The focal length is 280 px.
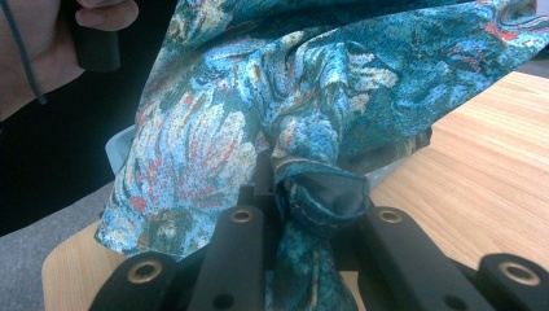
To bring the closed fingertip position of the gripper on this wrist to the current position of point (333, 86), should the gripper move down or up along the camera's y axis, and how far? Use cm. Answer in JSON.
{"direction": "up", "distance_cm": 2.9}

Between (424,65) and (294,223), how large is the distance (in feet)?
0.222

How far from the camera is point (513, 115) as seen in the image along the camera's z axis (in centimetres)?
32.3

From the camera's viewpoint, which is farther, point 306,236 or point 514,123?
point 514,123

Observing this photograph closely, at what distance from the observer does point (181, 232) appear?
0.444 feet

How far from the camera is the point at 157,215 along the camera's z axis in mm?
145

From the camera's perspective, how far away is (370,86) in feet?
0.310

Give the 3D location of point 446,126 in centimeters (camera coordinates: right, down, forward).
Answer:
(20.4, -3.4, 33.1)

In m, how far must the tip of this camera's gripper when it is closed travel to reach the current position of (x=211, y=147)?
0.038

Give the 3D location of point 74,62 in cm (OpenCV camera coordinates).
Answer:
(-12.4, -5.7, 17.4)

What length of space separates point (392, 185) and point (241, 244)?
257 mm

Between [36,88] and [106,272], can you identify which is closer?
[36,88]

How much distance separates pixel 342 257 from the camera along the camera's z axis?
0.251 feet

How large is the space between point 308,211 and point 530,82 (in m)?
0.442

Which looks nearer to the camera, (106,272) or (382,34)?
(382,34)

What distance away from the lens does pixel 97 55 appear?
0.557 feet

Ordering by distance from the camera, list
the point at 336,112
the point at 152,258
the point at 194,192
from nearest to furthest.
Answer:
the point at 152,258 < the point at 336,112 < the point at 194,192

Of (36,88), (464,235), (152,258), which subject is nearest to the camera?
(152,258)

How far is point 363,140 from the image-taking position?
0.102m

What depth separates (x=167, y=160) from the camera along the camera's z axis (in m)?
0.136

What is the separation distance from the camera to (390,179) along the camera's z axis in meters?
0.291

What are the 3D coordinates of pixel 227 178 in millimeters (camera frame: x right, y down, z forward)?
(-20, 10, 118)

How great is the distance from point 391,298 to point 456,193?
0.259 meters

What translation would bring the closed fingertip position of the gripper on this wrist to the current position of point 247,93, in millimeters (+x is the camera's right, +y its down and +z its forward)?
(-19, -31, 2)

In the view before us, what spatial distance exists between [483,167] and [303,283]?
0.956ft

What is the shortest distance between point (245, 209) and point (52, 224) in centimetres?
148.2

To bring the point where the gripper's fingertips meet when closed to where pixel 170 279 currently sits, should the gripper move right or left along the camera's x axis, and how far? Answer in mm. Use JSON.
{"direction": "left", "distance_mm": 29}
